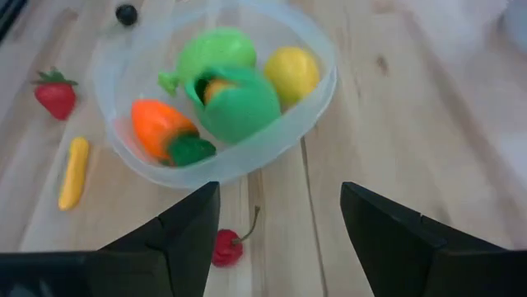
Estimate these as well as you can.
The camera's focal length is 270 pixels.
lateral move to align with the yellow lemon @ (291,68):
right 1 cm
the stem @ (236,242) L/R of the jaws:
left
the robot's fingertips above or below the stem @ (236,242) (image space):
above
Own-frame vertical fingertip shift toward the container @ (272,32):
up
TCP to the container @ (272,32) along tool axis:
17 cm
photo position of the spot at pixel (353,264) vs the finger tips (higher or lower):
lower
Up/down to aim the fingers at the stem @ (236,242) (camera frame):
down
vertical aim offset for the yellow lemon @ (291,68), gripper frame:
up 4 cm
